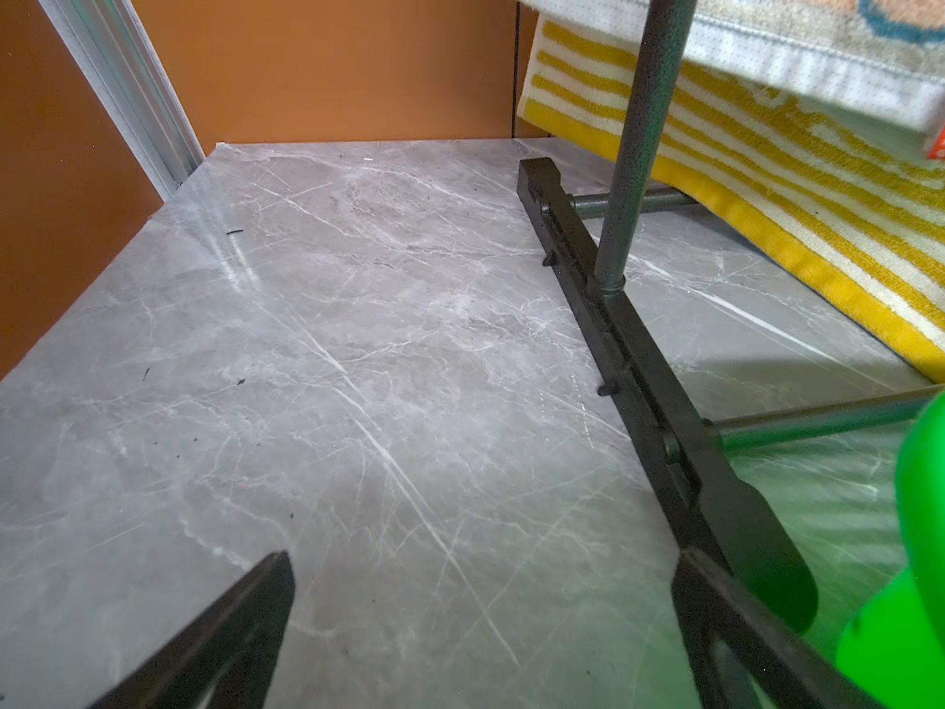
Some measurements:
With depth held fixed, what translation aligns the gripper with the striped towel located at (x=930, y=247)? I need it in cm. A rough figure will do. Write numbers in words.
Right: twenty-four centimetres, then up: four centimetres
